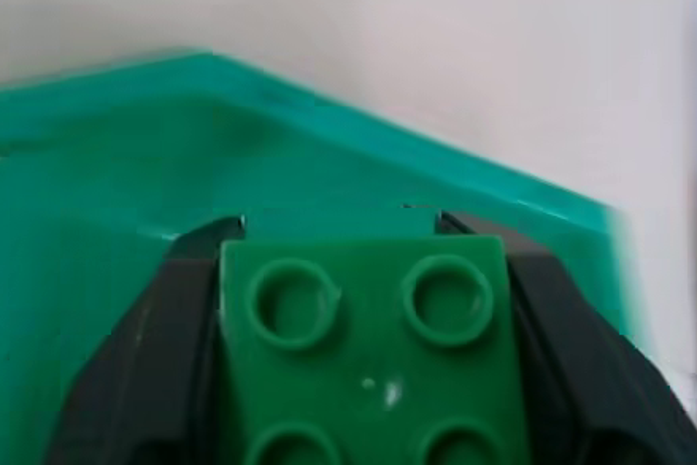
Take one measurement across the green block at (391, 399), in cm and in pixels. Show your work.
True size ≈ 3.1 cm
Opposite edges: (221, 399), (521, 399)
Apparent size = 521 - 221 = 300 px
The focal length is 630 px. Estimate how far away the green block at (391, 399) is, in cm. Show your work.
Depth = focal length × true size / apparent size = 630 × 3.1 / 300 = 6.5 cm
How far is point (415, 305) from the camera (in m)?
0.069
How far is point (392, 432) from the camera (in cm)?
6.4
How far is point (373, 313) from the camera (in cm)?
6.8
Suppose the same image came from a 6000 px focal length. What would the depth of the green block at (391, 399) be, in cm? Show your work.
Depth = focal length × true size / apparent size = 6000 × 3.1 / 300 = 62.0 cm
